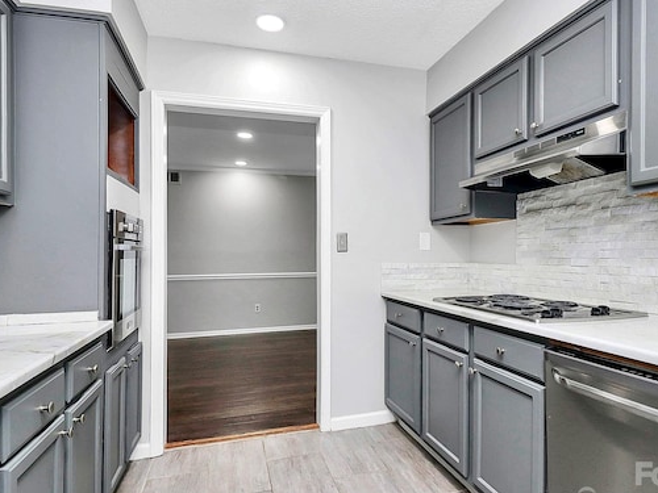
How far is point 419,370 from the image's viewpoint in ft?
7.83

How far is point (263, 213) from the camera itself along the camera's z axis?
21.1ft

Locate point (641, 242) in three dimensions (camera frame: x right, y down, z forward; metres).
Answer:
(1.37, -0.02, 1.76)

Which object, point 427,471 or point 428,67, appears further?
point 428,67

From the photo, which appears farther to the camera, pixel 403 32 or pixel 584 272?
pixel 403 32

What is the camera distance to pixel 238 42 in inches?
106

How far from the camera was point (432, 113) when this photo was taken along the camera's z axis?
9.71 feet

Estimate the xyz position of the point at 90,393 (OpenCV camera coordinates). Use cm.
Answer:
(-89, 55, 160)

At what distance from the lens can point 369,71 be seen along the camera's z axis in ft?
9.66

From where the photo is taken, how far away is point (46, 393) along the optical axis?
4.14ft

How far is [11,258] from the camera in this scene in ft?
5.72

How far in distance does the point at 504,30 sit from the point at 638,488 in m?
2.12

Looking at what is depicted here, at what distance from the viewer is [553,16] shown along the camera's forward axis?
187 centimetres

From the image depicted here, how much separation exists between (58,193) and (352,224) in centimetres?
167

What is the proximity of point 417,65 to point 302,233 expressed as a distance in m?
3.91

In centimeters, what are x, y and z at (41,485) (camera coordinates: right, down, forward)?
(-83, 69, 123)

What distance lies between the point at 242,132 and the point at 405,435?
3.25 m

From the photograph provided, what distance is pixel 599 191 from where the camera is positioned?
77.8 inches

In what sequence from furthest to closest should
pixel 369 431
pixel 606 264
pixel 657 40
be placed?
pixel 369 431 > pixel 606 264 > pixel 657 40

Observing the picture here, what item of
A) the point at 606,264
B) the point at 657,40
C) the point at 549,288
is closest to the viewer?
the point at 657,40

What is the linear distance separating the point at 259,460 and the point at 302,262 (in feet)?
14.1

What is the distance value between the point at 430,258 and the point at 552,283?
89 centimetres

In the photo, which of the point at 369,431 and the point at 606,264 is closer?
the point at 606,264
